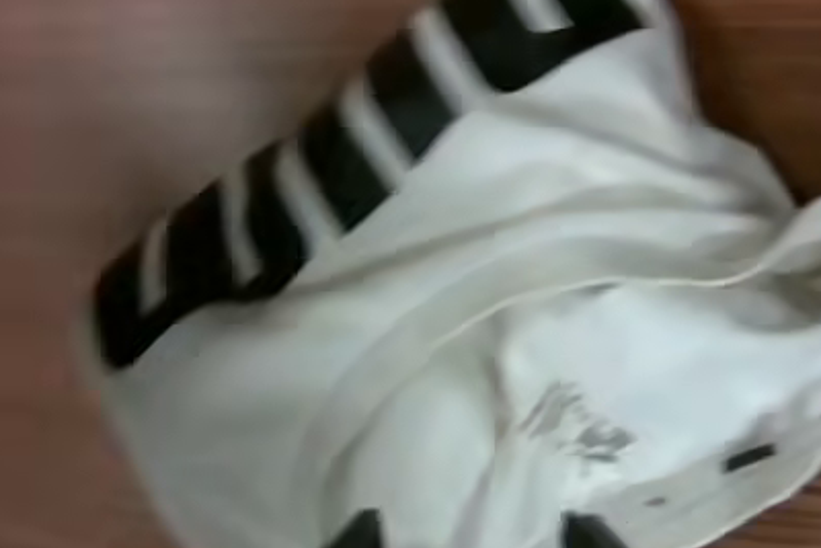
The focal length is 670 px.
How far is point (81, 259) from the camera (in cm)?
28.4
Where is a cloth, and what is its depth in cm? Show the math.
Pixel: (501, 312)
Opposite edges: (341, 93), (708, 541)
Size in the image = √((708 − 341)² + (541 − 93)²) = 579 px
Actual size ≈ 17.0 cm
Depth = focal length × actual size ÷ size in the image = 670 × 17.0 ÷ 579 = 19.7 cm
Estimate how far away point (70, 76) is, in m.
0.277
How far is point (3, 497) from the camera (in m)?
0.307
